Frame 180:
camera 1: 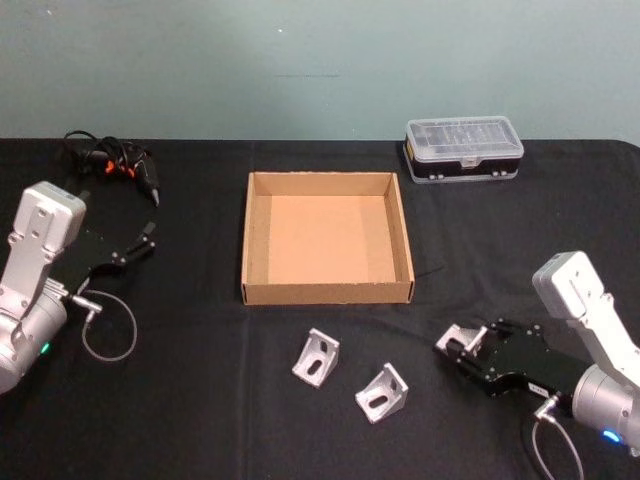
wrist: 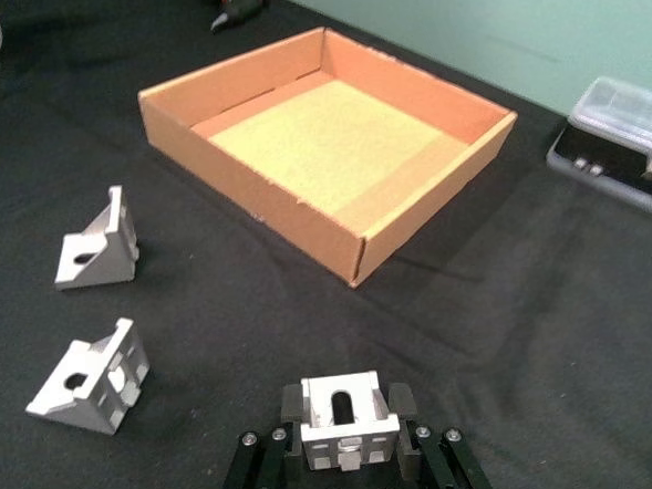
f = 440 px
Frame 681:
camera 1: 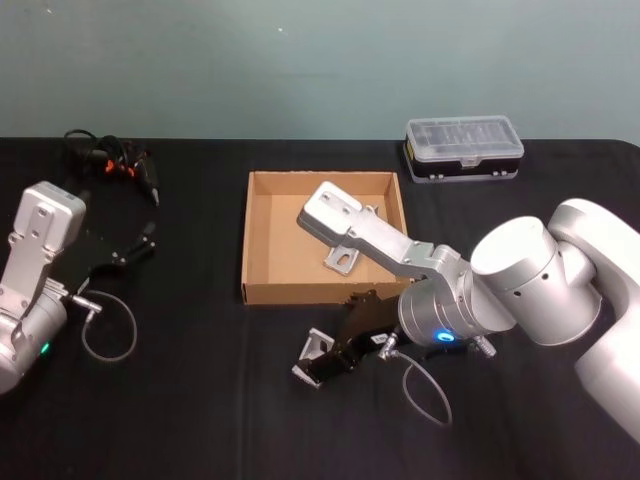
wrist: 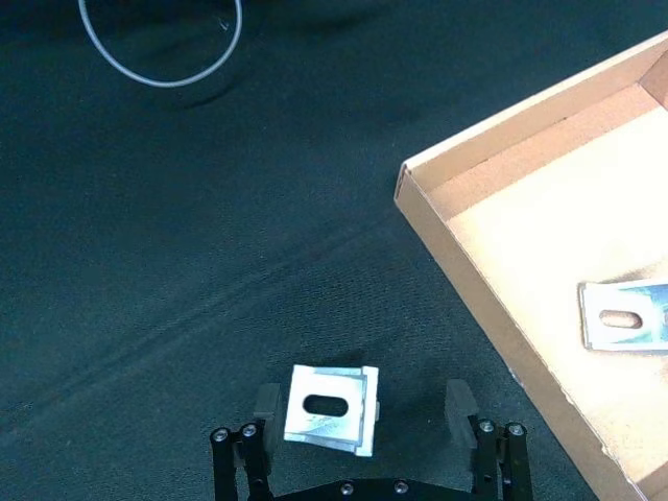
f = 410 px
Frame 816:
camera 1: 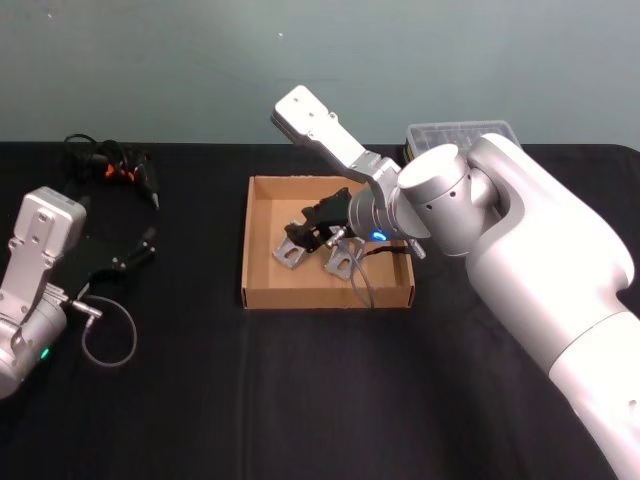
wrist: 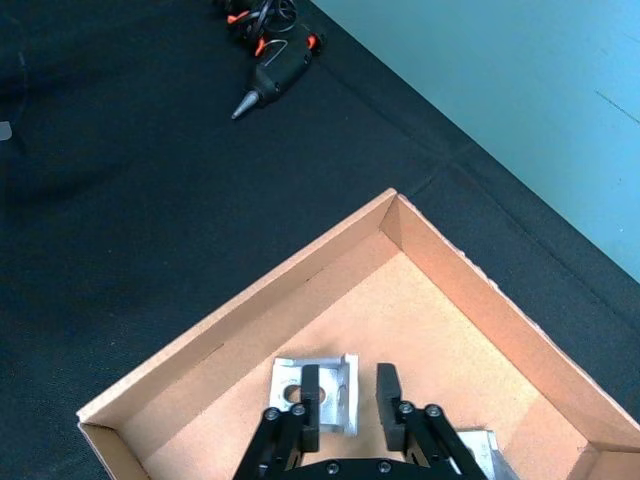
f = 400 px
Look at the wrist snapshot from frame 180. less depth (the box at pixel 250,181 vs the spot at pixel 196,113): box at pixel 250,181
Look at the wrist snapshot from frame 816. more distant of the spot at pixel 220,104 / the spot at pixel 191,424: spot at pixel 220,104
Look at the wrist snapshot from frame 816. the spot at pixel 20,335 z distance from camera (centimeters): 20.8
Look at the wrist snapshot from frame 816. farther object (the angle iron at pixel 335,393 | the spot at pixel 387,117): spot at pixel 387,117
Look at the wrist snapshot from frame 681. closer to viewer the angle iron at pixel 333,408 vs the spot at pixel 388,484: spot at pixel 388,484
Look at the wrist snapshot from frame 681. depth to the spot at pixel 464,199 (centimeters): 24.6
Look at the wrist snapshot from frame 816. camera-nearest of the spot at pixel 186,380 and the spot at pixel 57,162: spot at pixel 186,380
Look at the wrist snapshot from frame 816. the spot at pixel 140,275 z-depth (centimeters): 23.5
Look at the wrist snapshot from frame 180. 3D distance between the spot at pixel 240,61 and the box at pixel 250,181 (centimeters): 14.4
